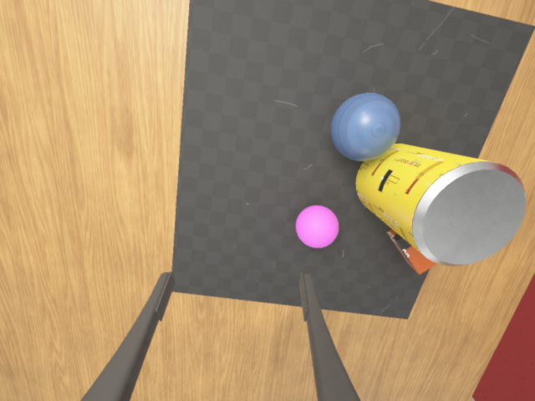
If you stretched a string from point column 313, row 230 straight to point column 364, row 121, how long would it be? 10.3 cm
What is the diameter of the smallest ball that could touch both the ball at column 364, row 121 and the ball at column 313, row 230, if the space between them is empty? 5.3 cm
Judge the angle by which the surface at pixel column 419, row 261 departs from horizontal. 0 deg
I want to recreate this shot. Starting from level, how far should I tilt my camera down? 71 deg
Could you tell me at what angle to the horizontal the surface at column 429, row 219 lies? 0 deg
